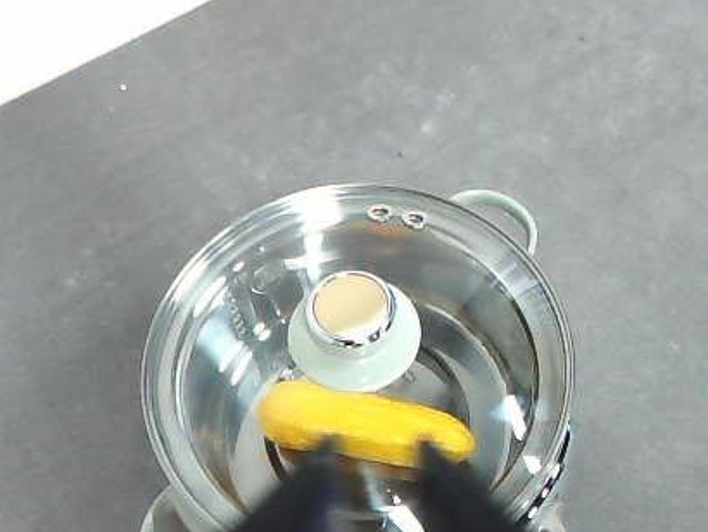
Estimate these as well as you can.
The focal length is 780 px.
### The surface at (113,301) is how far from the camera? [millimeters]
about 637 mm

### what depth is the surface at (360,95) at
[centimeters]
about 74.3 cm

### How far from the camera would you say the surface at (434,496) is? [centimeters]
about 10.5 cm

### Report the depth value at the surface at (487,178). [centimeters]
about 67.9 cm

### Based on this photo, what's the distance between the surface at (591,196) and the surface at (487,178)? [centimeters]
about 8.8 cm

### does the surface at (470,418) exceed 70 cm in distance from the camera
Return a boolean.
false

